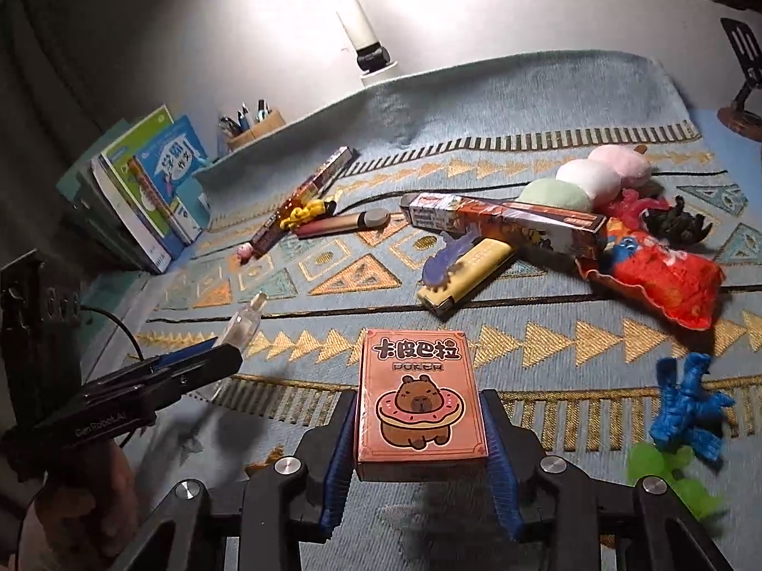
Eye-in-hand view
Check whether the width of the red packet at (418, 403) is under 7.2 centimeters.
yes
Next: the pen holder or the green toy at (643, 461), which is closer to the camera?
green toy
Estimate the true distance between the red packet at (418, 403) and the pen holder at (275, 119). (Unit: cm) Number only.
47.1
